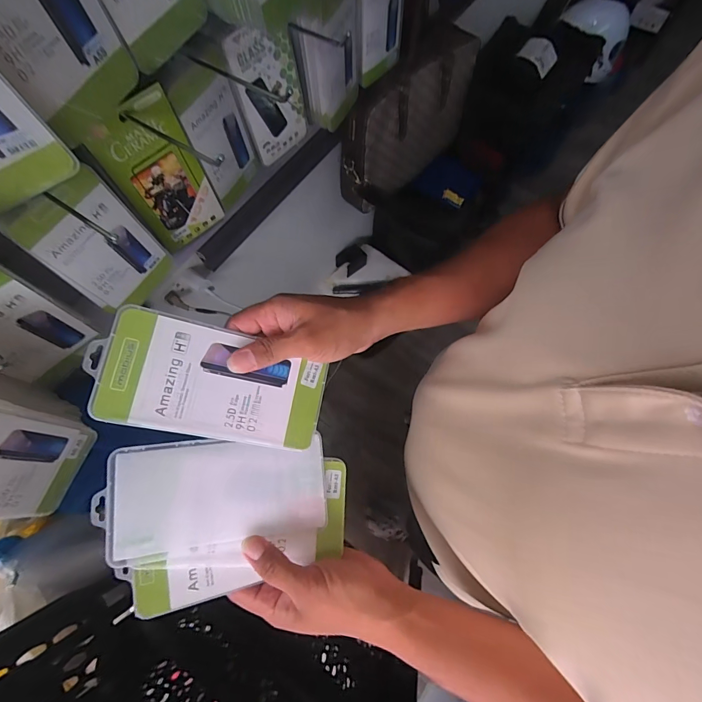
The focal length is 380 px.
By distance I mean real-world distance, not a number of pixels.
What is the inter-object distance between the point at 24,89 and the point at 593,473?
390mm

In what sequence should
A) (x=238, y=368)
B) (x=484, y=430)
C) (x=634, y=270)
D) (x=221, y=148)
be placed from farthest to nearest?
(x=221, y=148) → (x=238, y=368) → (x=484, y=430) → (x=634, y=270)

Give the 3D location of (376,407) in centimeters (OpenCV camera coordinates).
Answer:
(9.7, 21.2, 143.5)

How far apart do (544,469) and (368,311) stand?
0.191 metres

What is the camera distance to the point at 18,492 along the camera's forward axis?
346 millimetres

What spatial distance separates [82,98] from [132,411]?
262mm

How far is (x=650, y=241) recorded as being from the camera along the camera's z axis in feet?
0.554

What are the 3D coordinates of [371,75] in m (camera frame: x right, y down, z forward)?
(0.032, -0.431, 0.594)

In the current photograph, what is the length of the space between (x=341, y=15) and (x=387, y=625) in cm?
64.4

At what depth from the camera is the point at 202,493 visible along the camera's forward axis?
0.331m

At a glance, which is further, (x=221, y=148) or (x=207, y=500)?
(x=221, y=148)

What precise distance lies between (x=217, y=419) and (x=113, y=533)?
11.9 centimetres

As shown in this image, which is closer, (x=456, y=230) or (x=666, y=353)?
(x=666, y=353)

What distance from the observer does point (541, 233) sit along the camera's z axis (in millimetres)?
388

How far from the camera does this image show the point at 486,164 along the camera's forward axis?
55.80 inches

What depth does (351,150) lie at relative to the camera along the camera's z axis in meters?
0.764

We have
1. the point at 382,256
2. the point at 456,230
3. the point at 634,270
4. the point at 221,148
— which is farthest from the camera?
the point at 382,256

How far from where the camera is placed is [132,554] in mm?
305

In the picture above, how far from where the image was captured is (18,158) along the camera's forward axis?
25.3cm

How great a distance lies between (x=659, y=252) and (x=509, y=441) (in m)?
0.118

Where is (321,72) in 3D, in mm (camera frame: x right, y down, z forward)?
(-39, -365, 498)

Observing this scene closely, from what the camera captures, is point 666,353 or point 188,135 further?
point 188,135

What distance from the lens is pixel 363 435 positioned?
1.410 meters
